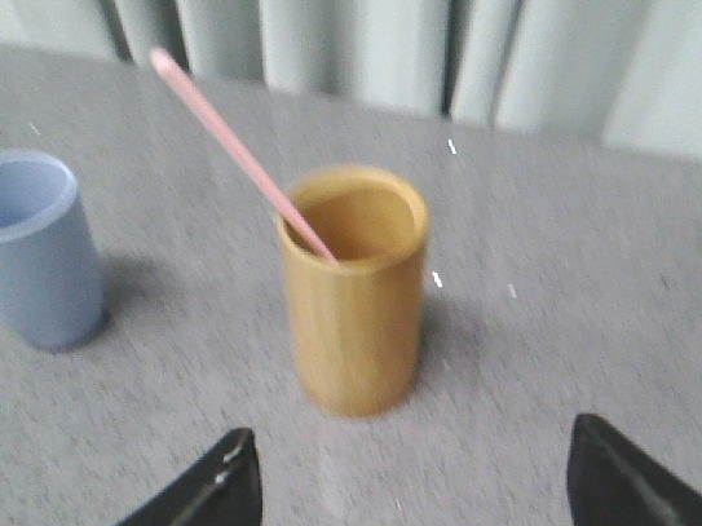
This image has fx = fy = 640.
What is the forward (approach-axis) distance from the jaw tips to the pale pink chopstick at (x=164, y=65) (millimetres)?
179 mm
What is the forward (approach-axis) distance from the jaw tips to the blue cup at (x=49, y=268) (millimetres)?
247 mm
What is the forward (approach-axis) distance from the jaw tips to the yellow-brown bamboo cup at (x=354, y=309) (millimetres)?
204 mm
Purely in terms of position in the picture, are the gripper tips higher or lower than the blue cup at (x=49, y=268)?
lower
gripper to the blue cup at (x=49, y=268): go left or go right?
left
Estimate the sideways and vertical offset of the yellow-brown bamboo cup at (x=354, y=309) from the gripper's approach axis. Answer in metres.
left by 0.032 m, down by 0.050 m
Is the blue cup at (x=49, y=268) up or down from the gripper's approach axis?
down
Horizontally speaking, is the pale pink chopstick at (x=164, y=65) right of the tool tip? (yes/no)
no
